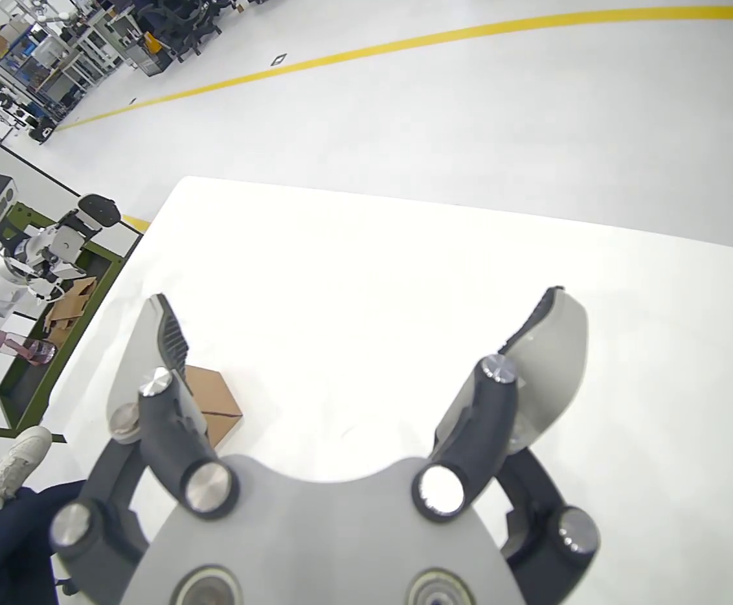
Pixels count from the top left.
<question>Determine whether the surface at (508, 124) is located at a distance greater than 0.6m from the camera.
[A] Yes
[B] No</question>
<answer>A</answer>
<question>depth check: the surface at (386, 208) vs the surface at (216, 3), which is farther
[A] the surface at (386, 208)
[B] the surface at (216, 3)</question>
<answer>B</answer>
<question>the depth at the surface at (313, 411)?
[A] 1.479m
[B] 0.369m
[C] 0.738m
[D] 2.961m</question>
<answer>B</answer>
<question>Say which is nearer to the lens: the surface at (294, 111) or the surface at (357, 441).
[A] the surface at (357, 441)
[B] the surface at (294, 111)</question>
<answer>A</answer>
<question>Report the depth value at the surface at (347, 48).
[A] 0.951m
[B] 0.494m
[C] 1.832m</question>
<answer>C</answer>
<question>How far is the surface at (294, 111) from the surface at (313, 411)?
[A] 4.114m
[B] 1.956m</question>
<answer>B</answer>
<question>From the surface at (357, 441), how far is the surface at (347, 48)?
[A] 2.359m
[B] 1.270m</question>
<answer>A</answer>
